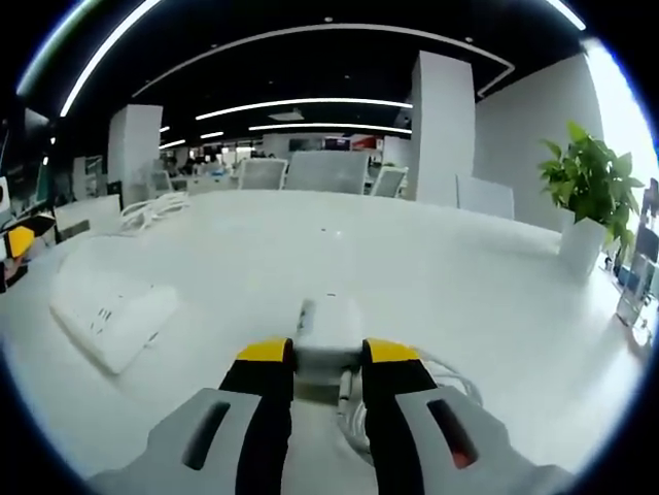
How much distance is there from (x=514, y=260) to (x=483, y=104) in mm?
3118

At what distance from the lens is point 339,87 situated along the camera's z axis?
3.21 metres

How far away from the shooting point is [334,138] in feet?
13.93

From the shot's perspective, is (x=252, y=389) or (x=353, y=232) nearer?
(x=252, y=389)

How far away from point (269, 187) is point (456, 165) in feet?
6.97

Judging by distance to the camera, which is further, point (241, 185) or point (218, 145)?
point (218, 145)

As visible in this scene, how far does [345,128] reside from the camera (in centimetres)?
413.4

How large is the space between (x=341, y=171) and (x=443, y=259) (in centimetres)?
87.8

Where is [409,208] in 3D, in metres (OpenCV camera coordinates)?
(0.292, -0.135, 0.738)

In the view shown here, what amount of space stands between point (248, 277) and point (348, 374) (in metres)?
0.17

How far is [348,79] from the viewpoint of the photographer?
2953mm

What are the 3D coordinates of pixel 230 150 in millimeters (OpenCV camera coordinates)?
(-2190, -2159, 4198)

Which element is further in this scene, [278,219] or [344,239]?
[278,219]

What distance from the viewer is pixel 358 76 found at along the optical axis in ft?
9.27

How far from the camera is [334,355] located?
10.0 centimetres

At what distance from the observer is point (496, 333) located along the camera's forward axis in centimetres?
14.7

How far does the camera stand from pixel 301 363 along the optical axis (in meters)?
0.10
